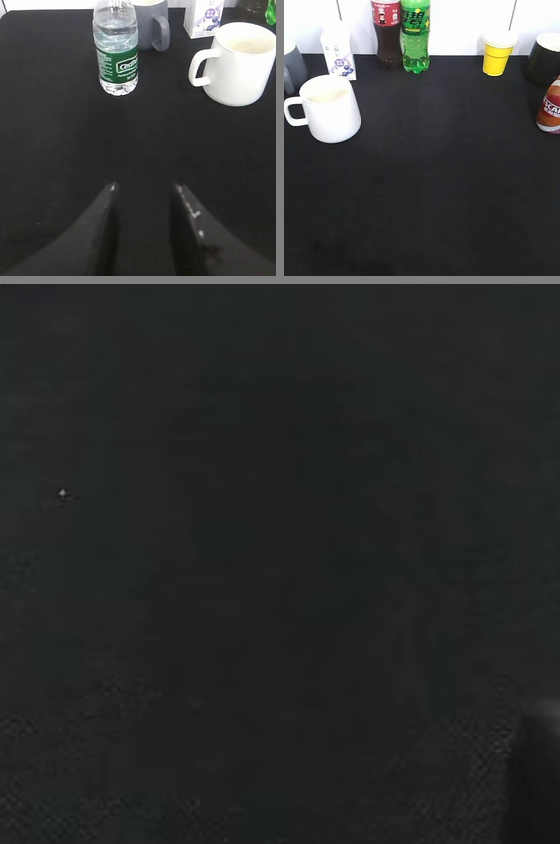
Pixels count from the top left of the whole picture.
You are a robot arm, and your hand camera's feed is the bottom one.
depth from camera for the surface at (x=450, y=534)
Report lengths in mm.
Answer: 323 mm
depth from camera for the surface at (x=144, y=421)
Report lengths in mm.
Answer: 346 mm
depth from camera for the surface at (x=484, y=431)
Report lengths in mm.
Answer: 345 mm
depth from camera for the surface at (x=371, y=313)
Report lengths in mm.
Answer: 374 mm
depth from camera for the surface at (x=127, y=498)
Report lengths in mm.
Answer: 329 mm
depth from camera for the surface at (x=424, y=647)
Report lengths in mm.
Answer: 302 mm
